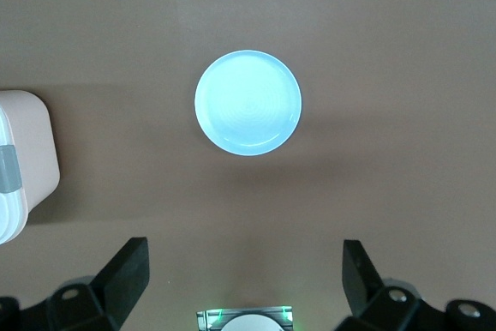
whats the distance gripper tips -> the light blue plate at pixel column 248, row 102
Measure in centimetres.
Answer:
43.6 cm
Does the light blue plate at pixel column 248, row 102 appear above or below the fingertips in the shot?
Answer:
above
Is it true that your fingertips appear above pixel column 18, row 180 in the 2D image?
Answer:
no
